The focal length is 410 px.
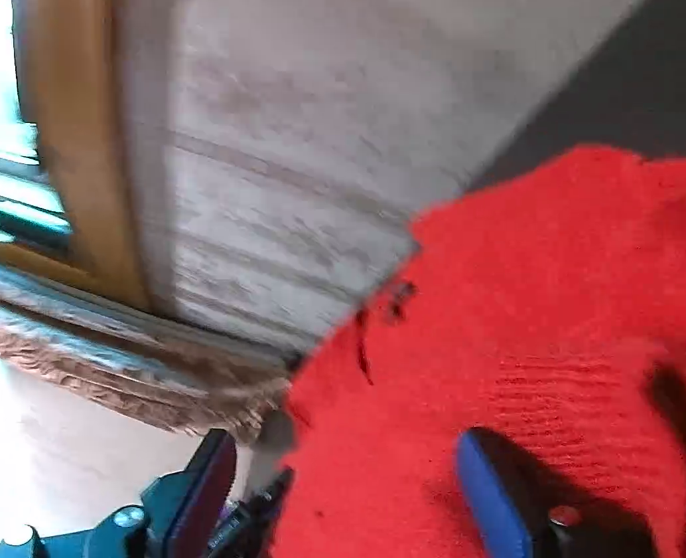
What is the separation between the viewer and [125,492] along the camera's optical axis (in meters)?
1.570

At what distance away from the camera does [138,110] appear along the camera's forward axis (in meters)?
0.332

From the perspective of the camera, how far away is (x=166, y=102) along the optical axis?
0.321 metres

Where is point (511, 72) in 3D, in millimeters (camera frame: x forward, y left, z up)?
(241, -116, 147)

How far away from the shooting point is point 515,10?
0.203 meters

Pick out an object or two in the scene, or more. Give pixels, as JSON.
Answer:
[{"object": "sweater", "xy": [612, 325]}]

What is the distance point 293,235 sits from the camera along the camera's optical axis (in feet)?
1.452

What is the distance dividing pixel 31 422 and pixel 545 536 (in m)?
2.326

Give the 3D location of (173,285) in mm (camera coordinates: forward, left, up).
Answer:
(594, 262, -6)

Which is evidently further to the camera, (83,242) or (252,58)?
(83,242)

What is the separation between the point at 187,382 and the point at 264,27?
0.611m

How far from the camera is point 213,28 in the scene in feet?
0.845

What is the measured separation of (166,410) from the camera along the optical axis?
30.05 inches

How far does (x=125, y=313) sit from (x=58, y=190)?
30.6cm

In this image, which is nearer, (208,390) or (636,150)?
(636,150)

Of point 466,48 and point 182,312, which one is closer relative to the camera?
point 466,48

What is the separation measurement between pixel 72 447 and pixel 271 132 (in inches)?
79.94

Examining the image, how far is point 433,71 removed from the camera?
25.8 cm
